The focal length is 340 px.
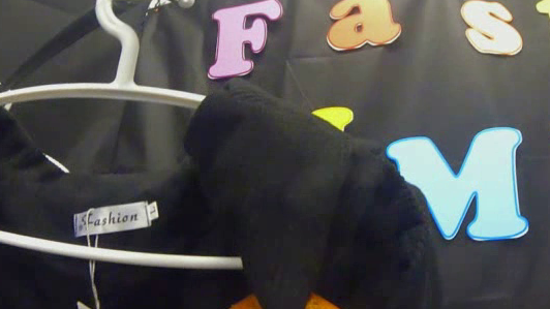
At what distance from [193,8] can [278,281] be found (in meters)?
1.335

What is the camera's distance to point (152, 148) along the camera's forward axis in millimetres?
1041

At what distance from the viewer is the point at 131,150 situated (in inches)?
40.94

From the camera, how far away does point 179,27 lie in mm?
1177

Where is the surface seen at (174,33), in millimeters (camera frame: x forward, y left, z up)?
(1176, 399, 534)

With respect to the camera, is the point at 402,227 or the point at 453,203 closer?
the point at 402,227

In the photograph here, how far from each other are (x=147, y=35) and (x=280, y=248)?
4.342ft

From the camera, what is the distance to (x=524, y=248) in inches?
23.35

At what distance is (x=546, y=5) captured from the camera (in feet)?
2.221

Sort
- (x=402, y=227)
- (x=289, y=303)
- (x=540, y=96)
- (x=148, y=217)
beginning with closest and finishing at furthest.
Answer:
(x=289, y=303) → (x=402, y=227) → (x=148, y=217) → (x=540, y=96)

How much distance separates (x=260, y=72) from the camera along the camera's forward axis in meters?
1.025

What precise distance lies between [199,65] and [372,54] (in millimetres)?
603

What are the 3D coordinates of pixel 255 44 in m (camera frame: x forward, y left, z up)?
(1.051, 0.066, 0.415)

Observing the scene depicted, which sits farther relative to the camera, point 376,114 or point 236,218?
point 376,114

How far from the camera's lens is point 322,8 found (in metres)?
1.005

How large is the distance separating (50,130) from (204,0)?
817 millimetres

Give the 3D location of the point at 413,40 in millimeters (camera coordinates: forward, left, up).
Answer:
(848, -399, 373)

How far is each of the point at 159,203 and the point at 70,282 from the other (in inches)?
3.20

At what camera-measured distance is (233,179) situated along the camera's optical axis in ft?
0.441

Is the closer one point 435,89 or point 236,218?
point 236,218

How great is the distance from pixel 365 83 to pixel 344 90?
63 mm

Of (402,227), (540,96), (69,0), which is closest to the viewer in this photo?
(402,227)

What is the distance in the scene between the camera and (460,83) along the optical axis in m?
0.761
